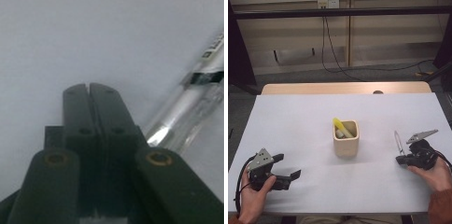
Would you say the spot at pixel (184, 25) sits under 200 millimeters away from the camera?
yes

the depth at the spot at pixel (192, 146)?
Somewhere near 111 millimeters.

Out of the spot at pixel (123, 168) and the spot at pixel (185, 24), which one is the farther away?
The spot at pixel (185, 24).

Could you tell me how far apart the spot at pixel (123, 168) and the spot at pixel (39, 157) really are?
My estimate is 21 millimeters.

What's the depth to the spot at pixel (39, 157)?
Approximately 70 millimeters.

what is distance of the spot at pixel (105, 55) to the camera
That's 120 millimeters.

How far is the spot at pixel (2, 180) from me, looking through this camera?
Maybe 108 millimeters.

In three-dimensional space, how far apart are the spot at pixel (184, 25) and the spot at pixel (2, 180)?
Looks like 91 millimeters.

